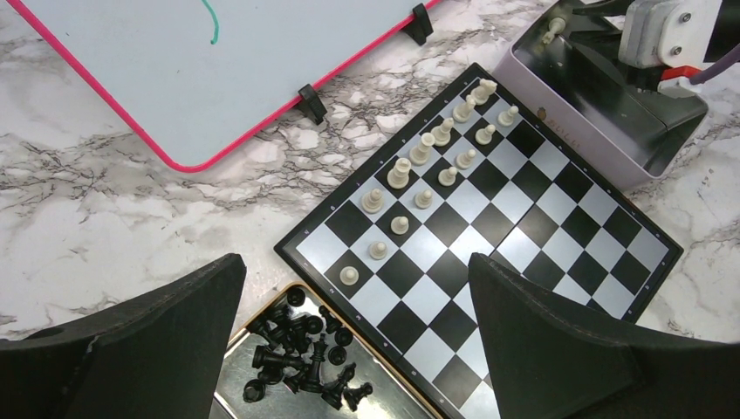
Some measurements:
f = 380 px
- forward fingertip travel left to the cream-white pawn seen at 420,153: 0.188 m.
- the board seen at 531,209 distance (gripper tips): 0.267 m.
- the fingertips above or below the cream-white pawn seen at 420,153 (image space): Below.
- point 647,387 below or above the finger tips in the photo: Below.
